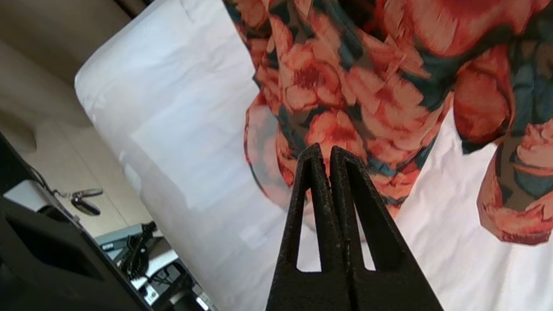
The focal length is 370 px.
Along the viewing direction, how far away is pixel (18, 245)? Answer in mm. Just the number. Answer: 334
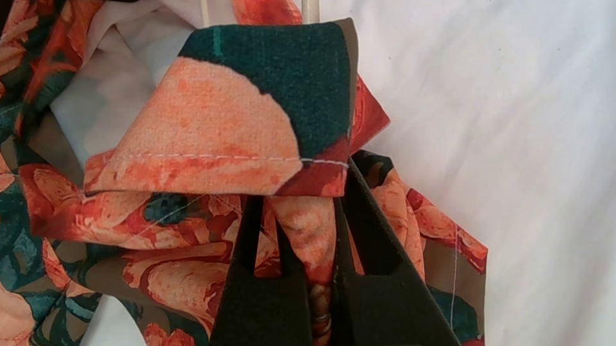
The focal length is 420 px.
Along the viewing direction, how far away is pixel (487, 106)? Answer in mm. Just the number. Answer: 253
